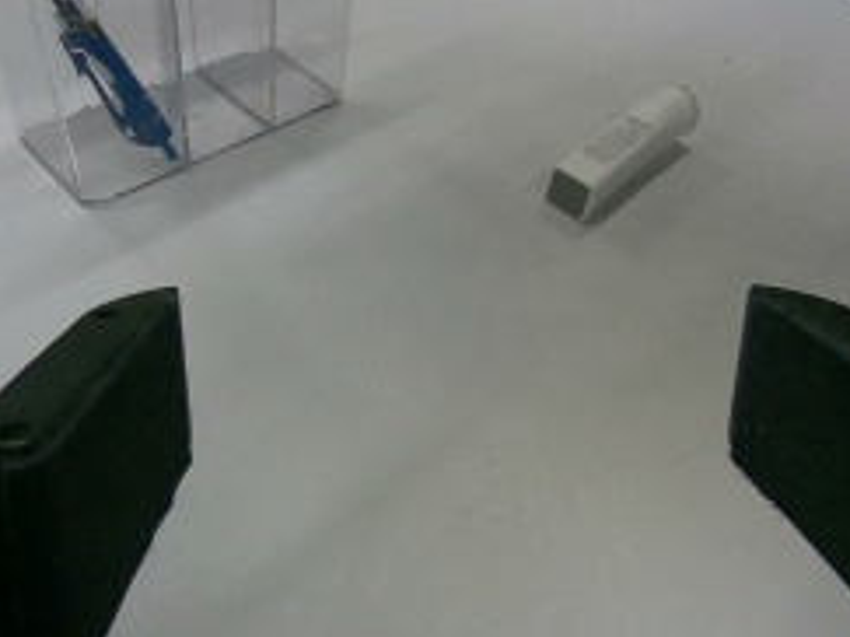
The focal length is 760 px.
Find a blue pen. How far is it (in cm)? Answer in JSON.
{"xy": [96, 54], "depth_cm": 24.2}
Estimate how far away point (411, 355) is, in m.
0.249
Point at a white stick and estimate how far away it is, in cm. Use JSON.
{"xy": [620, 152], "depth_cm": 30.6}
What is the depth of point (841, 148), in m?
0.368
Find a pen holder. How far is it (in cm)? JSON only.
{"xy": [260, 15], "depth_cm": 27.9}
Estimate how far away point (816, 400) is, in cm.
8.3
